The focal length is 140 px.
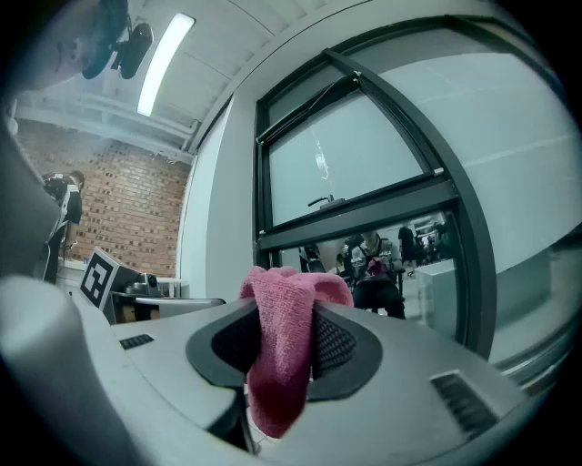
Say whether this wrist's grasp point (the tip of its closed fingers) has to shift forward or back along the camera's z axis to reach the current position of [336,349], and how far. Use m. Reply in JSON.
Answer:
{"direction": "back", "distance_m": 0.044}

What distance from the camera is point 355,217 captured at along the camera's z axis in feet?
1.555

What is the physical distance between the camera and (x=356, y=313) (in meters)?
0.071

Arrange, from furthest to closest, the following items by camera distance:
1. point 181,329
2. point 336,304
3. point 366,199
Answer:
1. point 366,199
2. point 336,304
3. point 181,329

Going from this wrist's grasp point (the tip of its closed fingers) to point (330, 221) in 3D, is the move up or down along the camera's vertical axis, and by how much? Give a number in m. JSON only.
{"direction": "up", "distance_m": 0.091}

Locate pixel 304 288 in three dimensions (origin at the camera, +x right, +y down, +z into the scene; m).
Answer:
(0.009, 0.037, 0.083)

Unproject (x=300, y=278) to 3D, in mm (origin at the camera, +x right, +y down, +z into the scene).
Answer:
(7, 34, 94)

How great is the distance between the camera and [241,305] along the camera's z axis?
8.3cm

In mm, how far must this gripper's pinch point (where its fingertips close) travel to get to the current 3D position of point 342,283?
52

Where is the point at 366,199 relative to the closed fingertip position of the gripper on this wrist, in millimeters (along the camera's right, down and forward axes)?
(286, -167, 347)

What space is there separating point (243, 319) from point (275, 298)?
2.4cm

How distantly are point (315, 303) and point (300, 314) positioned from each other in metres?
0.015

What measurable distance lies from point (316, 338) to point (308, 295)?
0.117ft

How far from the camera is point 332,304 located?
0.287 ft

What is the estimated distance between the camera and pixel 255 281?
94 mm

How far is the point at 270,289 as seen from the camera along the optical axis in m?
0.085

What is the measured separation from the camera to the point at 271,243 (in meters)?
0.731

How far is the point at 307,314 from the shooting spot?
82 millimetres

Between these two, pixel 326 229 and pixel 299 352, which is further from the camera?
pixel 326 229

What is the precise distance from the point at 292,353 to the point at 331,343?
0.095ft

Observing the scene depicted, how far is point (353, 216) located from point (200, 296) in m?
0.809

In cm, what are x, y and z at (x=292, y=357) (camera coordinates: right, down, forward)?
(0.2, 8.6, 7.4)

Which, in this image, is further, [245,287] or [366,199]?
[366,199]

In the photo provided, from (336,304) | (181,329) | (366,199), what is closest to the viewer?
(181,329)

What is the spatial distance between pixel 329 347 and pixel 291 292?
0.141 feet

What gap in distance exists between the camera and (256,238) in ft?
2.620

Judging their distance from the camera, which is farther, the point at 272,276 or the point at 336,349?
the point at 272,276
